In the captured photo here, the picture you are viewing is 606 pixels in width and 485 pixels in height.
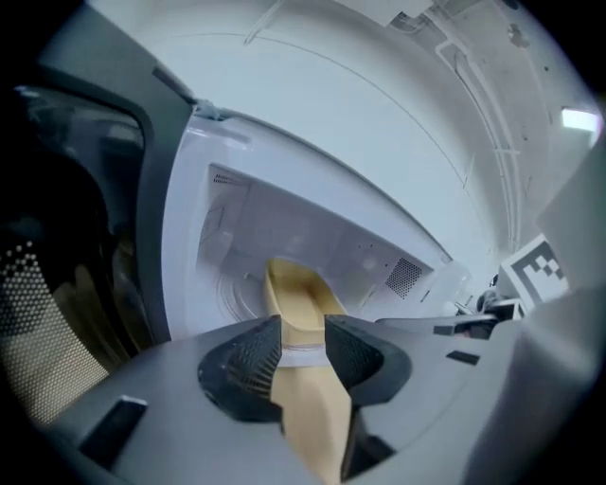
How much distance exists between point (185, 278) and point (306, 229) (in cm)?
31.7

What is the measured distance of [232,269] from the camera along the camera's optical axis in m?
0.278

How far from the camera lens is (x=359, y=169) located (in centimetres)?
8.7

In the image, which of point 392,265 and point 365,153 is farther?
point 392,265

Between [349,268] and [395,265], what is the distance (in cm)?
12.0

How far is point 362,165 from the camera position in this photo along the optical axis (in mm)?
86

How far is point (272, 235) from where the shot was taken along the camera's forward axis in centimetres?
37.2

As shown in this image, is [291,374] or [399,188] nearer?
[399,188]

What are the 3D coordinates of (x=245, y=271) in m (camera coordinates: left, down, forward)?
(0.126, 0.061, 0.297)

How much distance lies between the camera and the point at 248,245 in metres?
0.362

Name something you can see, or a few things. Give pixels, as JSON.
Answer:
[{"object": "tan container", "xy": [295, 295]}]

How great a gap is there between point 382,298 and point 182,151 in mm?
318

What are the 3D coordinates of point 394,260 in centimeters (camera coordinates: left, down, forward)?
(-17.0, 3.2, 24.0)

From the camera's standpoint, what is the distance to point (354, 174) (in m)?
0.089

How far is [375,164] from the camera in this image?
0.089 meters

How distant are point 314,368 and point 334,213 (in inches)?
9.78

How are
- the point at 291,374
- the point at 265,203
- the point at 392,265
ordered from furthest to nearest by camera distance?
the point at 265,203
the point at 392,265
the point at 291,374

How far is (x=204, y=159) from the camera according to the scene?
0.066 meters
